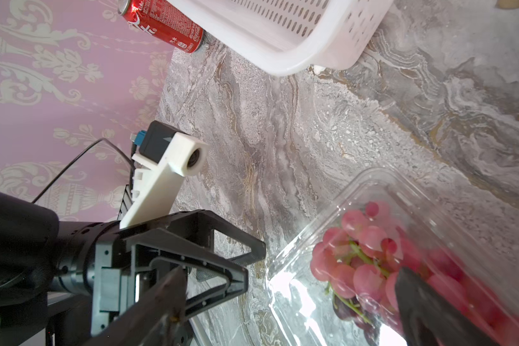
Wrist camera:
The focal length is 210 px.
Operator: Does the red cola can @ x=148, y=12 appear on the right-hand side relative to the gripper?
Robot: nope
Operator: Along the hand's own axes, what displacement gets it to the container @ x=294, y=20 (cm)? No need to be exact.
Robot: right 1 centimeter, then up 11 centimeters, then forward 24 centimeters
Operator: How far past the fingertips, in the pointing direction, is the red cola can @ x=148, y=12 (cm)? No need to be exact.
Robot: roughly 31 centimeters
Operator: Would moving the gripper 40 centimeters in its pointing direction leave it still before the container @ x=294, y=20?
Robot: nope
